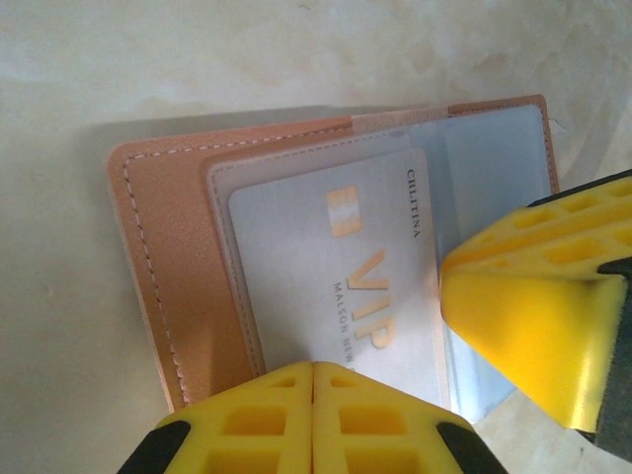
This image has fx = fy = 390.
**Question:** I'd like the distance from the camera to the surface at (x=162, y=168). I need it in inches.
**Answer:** 3.0 in.

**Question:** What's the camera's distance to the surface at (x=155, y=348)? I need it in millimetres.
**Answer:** 78 mm.

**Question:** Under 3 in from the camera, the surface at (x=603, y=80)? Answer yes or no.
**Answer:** No.

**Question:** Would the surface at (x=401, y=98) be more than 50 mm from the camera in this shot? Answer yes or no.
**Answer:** Yes.

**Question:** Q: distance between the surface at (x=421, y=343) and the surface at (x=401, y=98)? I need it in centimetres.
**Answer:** 7.3 cm.

